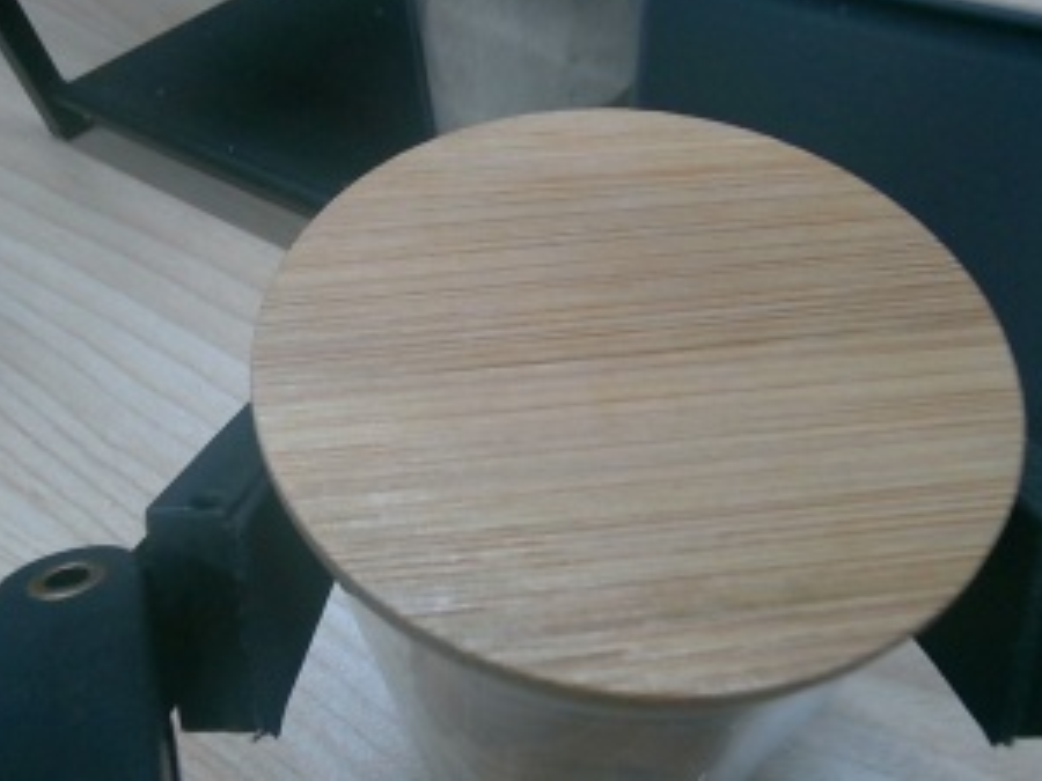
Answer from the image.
Tell me how wide the wooden lid seen at <640, 407> is. Answer in cm. No need to be exact.
Answer:
7 centimeters.
The wooden lid seen at <640, 407> is how far from the camera (cm)? No need to be exact.
Answer:
7 centimeters.
